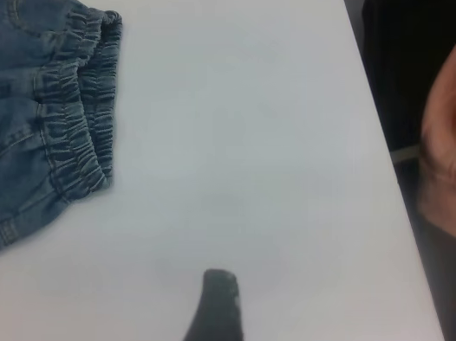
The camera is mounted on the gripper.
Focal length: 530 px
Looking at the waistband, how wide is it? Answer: approximately 7.1 cm
